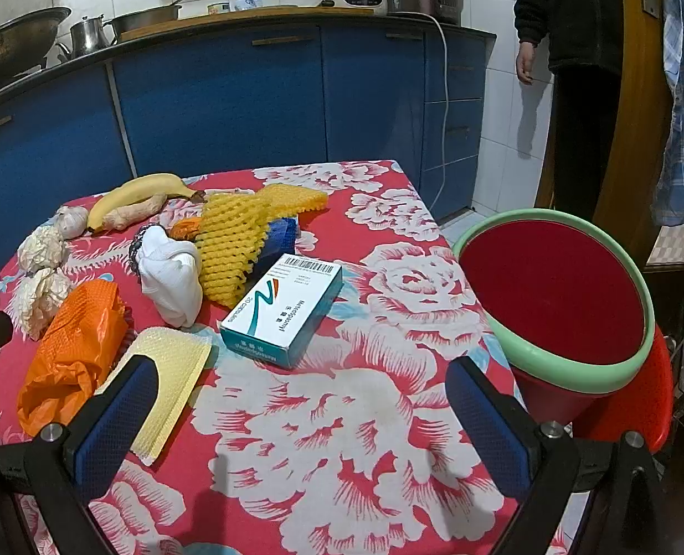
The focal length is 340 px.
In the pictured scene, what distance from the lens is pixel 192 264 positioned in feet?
0.70

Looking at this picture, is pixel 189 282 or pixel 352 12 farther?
pixel 352 12

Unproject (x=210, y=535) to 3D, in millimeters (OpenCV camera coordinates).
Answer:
(-58, 126, 119)

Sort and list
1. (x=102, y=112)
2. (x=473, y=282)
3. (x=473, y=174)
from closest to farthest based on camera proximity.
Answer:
(x=473, y=282) < (x=102, y=112) < (x=473, y=174)

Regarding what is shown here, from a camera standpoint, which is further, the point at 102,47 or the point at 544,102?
the point at 544,102

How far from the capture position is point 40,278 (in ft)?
0.67

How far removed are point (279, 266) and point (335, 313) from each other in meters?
0.05

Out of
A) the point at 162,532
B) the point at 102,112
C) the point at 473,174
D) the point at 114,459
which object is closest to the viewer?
the point at 114,459

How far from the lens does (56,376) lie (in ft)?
0.52

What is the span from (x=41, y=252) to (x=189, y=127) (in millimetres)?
421

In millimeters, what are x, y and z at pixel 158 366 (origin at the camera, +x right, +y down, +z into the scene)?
(-110, 55, 180)

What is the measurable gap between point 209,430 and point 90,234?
1.084ft

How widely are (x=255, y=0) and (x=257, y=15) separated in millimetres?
580

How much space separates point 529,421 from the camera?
0.07 meters

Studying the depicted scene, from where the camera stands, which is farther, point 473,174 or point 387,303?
point 473,174

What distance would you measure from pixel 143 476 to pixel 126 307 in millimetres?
152

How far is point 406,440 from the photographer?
165 mm

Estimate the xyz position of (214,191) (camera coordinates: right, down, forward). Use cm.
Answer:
(-16.4, -11.1, 40.8)

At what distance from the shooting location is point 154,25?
0.41 meters

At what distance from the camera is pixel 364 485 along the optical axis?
0.15 m

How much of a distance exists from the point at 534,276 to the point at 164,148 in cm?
67.8

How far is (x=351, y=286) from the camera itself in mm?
262

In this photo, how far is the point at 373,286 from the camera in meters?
0.26
